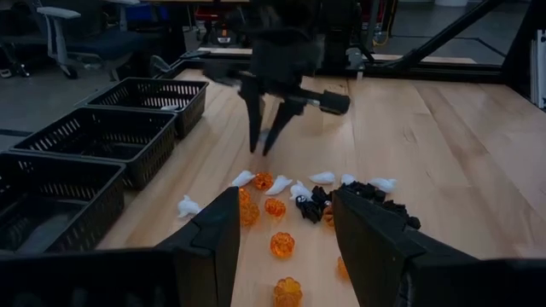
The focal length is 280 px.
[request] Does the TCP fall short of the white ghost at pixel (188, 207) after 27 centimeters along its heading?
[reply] No
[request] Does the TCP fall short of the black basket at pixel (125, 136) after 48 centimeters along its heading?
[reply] No
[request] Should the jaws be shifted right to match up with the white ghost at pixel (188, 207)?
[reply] No
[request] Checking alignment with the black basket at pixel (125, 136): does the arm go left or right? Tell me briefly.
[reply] From what I can see, left.
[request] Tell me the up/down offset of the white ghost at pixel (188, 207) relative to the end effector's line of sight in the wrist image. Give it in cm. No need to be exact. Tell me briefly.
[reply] The white ghost at pixel (188, 207) is 9 centimeters down.
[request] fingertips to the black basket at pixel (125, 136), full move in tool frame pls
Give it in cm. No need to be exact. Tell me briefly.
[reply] Go 23 centimeters left, 6 centimeters down and 29 centimeters forward.
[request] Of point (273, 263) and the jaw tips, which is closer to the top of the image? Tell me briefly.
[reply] The jaw tips are closer to the top edge than point (273, 263).
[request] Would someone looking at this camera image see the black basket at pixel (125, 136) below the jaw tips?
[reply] No.
